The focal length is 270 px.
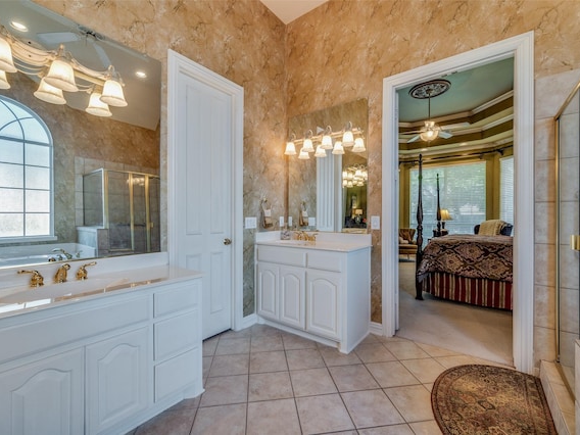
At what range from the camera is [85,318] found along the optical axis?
1219mm

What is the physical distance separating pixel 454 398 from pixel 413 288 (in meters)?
2.84

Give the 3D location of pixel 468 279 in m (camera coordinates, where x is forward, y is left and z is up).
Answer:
(3.38, -2.27, -0.79)

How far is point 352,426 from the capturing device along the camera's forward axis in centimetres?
145

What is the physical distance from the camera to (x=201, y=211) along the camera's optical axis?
241 centimetres

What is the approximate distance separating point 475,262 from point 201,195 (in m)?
3.33

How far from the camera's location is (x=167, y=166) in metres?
2.07

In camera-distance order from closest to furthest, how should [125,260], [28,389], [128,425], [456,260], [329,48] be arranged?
[28,389] < [128,425] < [125,260] < [329,48] < [456,260]

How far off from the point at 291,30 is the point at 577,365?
149 inches

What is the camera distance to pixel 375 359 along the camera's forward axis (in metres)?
2.13

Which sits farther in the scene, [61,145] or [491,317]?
[491,317]

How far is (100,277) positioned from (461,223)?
7.32 m

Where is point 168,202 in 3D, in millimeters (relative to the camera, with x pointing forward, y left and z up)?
(2081, 940, 116)

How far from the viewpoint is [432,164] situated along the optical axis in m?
7.00

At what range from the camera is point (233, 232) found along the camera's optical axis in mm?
2661

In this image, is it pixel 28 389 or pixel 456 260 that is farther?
pixel 456 260

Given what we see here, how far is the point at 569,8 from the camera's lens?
1781 mm

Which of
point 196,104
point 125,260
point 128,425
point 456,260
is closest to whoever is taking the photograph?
point 128,425

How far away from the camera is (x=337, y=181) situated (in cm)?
287

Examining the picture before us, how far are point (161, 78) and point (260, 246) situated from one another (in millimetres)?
1695

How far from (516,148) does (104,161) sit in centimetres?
291

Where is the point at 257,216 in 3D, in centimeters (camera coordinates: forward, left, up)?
(289, 35, 1)

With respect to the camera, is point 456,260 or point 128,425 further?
point 456,260
